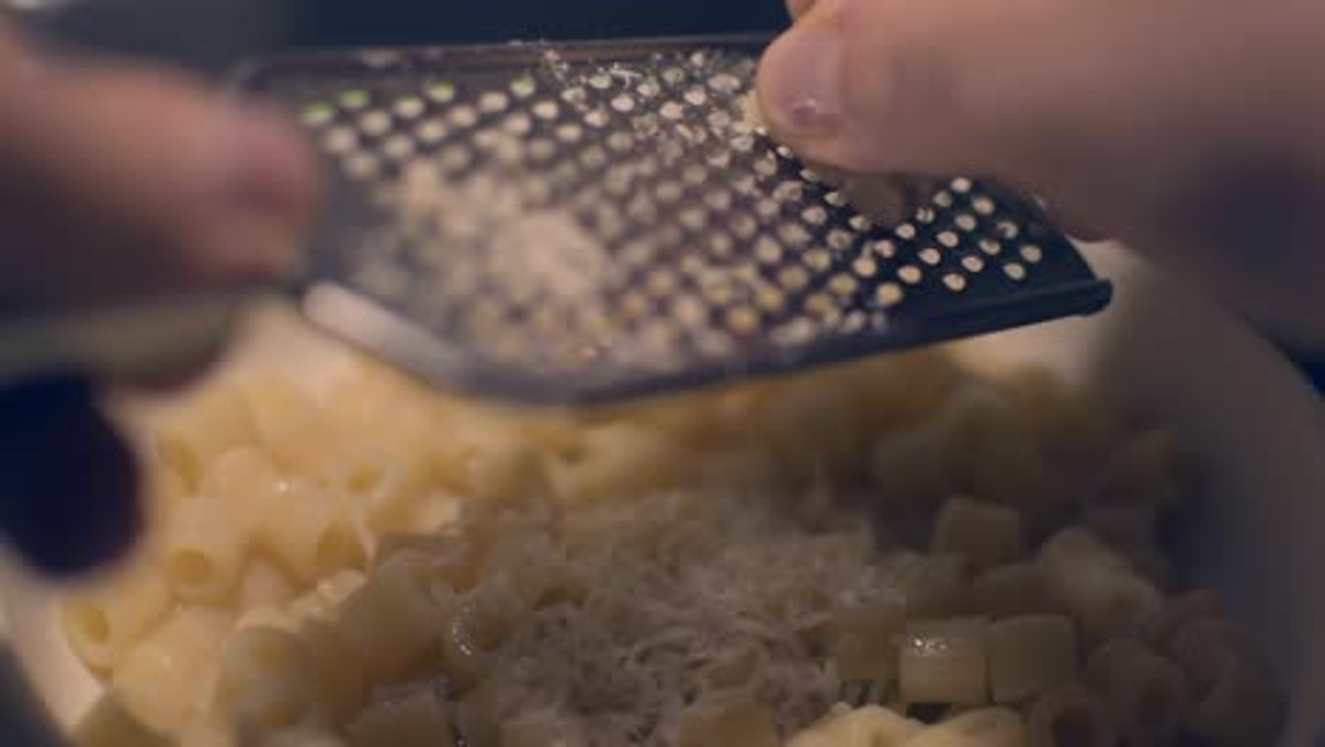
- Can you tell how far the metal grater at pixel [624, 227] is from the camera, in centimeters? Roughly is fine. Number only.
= 28
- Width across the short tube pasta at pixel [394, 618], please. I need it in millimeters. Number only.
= 14
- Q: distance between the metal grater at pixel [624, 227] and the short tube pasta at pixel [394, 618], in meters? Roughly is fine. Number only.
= 0.07
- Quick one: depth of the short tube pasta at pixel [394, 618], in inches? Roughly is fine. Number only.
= 13
